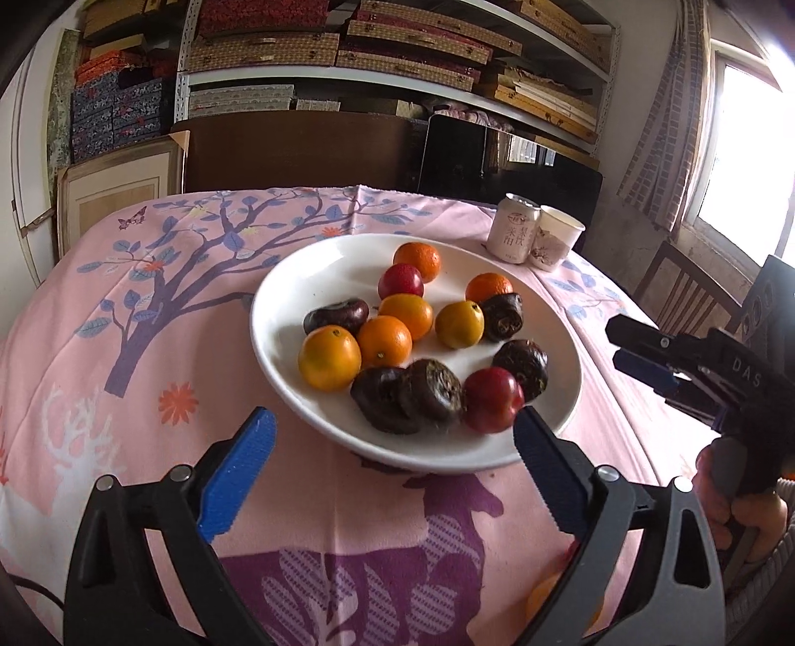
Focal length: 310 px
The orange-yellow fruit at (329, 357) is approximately 3.7cm in width.
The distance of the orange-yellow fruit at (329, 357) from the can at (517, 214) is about 32.9cm.
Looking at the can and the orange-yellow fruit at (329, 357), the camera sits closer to the orange-yellow fruit.
